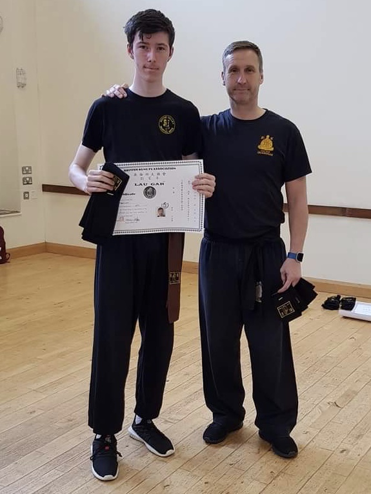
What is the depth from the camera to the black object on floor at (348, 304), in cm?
423.8
